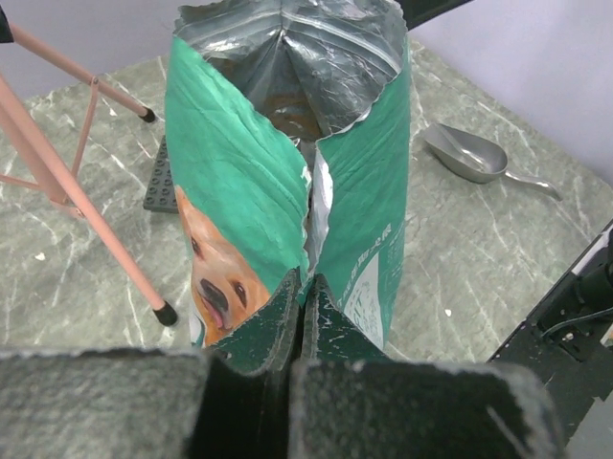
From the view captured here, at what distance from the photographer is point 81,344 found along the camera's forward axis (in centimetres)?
45.2

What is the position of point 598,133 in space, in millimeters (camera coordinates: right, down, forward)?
(519, -171, 705)

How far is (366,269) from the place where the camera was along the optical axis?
0.589 feet

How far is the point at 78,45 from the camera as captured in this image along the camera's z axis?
63.4 cm

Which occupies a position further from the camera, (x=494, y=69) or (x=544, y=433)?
(x=494, y=69)

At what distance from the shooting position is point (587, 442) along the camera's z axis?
44.8cm

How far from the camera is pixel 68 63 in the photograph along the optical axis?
0.443 metres

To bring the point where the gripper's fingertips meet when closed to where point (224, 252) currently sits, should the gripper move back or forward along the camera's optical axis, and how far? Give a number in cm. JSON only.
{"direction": "forward", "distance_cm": 3.0}

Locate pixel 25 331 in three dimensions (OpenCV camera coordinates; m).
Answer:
(-0.301, 0.109, 0.453)

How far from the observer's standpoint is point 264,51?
170 mm

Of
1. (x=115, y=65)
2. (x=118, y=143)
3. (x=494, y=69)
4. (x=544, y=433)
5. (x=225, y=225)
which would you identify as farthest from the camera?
(x=494, y=69)

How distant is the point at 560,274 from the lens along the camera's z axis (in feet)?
1.885

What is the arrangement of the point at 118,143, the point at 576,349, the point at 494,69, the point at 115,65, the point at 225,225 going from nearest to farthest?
the point at 225,225
the point at 576,349
the point at 118,143
the point at 115,65
the point at 494,69

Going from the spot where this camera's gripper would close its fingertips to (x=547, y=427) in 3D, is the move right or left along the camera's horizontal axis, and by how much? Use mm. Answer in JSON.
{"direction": "right", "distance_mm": 17}

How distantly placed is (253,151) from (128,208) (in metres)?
0.462

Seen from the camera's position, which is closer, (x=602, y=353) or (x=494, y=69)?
(x=602, y=353)

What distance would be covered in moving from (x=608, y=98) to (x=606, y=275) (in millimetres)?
356

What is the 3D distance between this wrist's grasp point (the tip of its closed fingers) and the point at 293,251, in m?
0.013

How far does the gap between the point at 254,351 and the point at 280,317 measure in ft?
0.066

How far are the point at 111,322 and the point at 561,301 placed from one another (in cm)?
56.6

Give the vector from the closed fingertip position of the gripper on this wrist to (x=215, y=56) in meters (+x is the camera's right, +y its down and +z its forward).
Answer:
(-0.036, -0.085, 0.011)

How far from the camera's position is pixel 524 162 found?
69.6 cm

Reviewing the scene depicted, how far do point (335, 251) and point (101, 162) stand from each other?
21.10 inches

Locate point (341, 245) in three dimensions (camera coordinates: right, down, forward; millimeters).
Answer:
(13, 6, 155)

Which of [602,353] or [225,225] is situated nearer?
[225,225]

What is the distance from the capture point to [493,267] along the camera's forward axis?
1.868 feet

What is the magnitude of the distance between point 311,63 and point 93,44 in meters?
0.613
